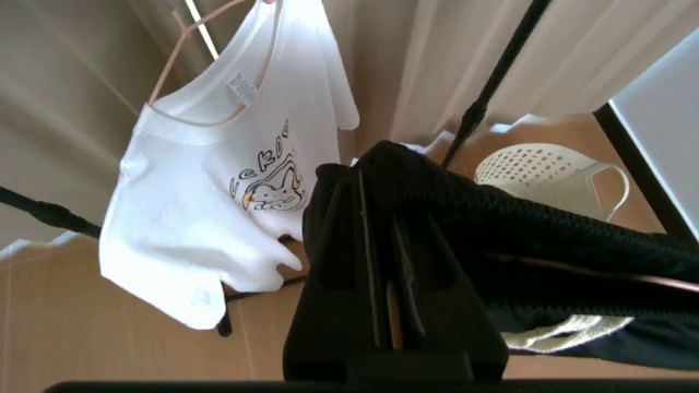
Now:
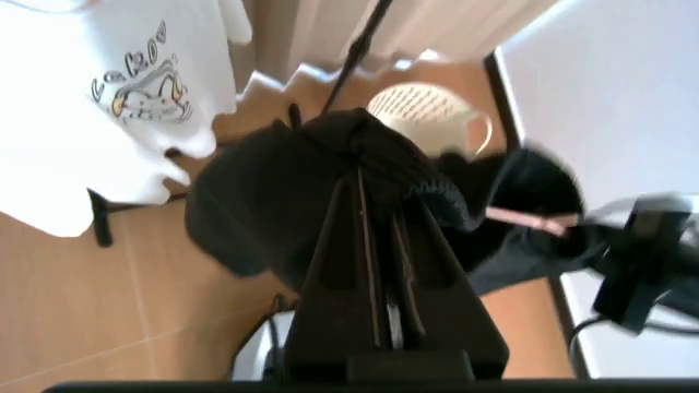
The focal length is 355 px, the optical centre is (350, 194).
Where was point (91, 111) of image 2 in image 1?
[228, 207]
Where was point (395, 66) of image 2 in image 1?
[492, 131]
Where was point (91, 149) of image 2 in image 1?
[225, 242]
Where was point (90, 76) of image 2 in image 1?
[229, 176]
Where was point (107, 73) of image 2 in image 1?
[243, 171]
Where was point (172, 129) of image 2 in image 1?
[288, 216]
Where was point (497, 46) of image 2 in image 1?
[609, 99]
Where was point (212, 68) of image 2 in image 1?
[323, 156]
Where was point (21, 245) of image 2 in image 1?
[157, 332]
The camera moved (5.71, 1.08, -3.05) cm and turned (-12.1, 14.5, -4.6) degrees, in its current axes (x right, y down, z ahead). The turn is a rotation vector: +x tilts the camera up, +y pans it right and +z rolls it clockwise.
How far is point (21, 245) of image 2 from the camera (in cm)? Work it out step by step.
Same point in image 1: (157, 332)
Lens distortion: too large to triangulate
Estimated depth ≈ 114.2 cm
